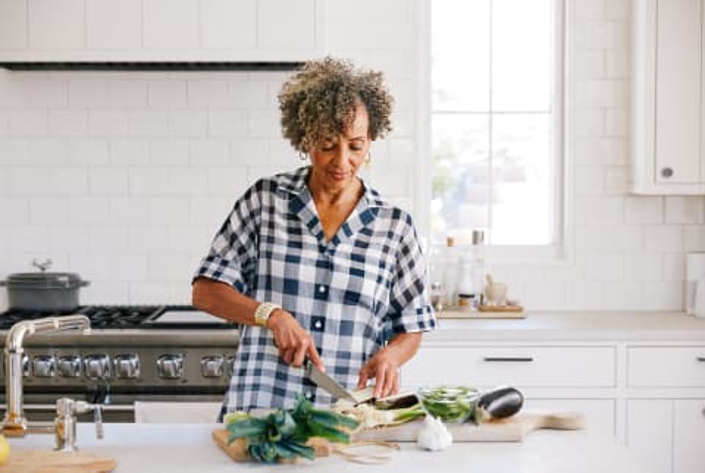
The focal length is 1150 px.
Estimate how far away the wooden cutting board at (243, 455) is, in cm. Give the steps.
Endpoints: (212, 441), (331, 453)
Physical size ≈ 26.3 cm
Size in pixels = √((331 - 212)² + (453 - 441)²) = 120 px
Distance = focal length × physical size / size in pixels = 1150 × 26.3 / 120 = 252.0 cm
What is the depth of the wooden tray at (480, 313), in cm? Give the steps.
Endpoints: (436, 314), (526, 314)
Physical size ≈ 38.0 cm
Size in pixels = 526 - 436 = 90 px
Distance = focal length × physical size / size in pixels = 1150 × 38.0 / 90 = 485.6 cm
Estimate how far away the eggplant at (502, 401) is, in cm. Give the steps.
Endpoints: (477, 411), (524, 397)
Physical size ≈ 11.6 cm
Size in pixels = √((524 - 477)² + (411 - 397)²) = 49 px
Distance = focal length × physical size / size in pixels = 1150 × 11.6 / 49 = 272.2 cm
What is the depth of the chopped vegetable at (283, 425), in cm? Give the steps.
Endpoints: (230, 444), (350, 416)
Physical size ≈ 26.7 cm
Size in pixels = √((350 - 230)² + (444 - 416)²) = 123 px
Distance = focal length × physical size / size in pixels = 1150 × 26.7 / 123 = 249.6 cm
